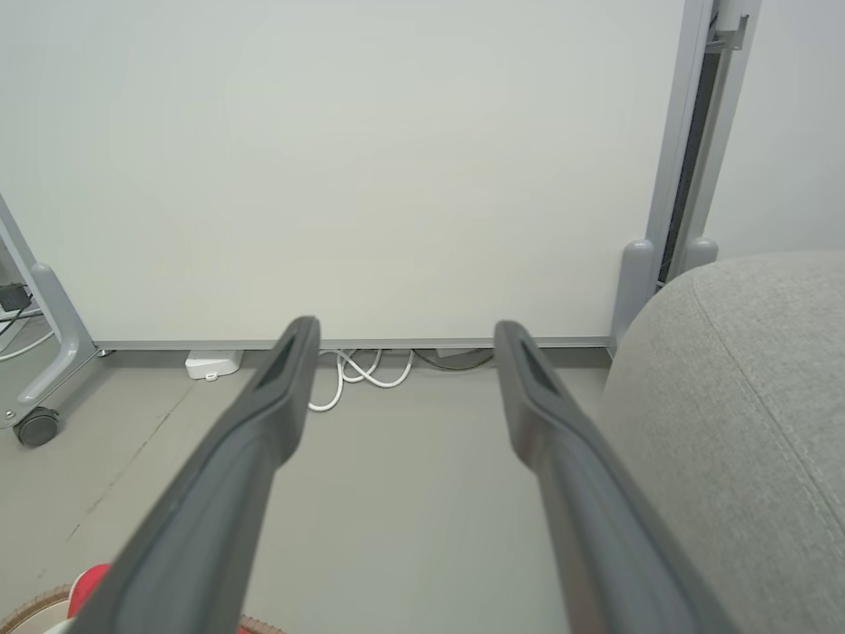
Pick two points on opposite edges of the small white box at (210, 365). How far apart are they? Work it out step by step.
Physical size ~ 9.8 cm
Opposite edges: (185, 366), (239, 364)
Size in pixels = sqrt((239 - 185)**2 + (366 - 364)**2) = 54 px
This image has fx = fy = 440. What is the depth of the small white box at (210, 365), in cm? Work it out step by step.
Distance from the camera = focal length * physical size / size in pixels = 440 * 9.8 / 54 = 79.9 cm
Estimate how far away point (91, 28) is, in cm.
54.3
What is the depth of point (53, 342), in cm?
101.0
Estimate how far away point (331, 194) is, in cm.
62.7
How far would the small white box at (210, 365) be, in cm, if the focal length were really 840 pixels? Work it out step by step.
Distance from the camera = focal length * physical size / size in pixels = 840 * 9.8 / 54 = 152.4 cm
